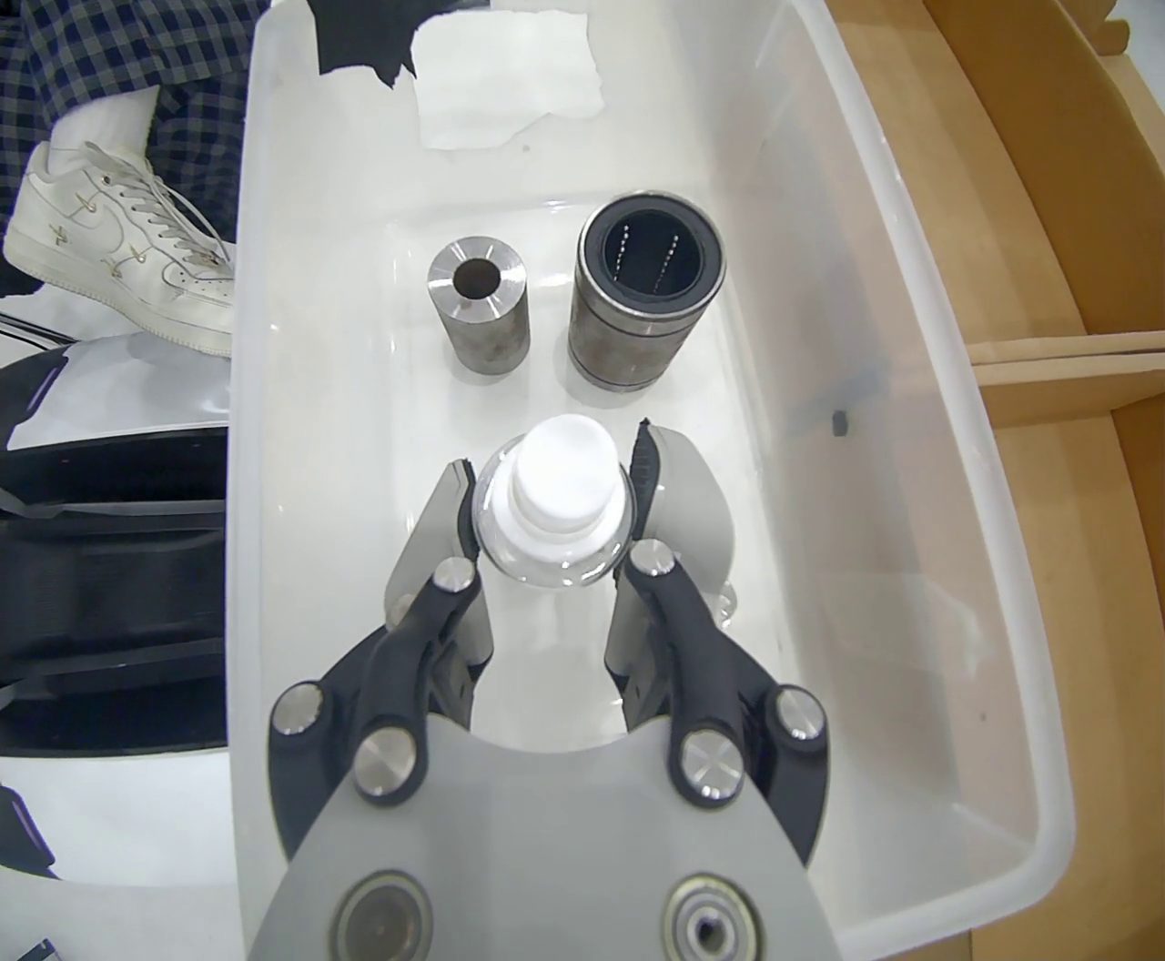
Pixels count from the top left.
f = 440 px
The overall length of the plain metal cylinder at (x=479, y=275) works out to 2.3 inches.
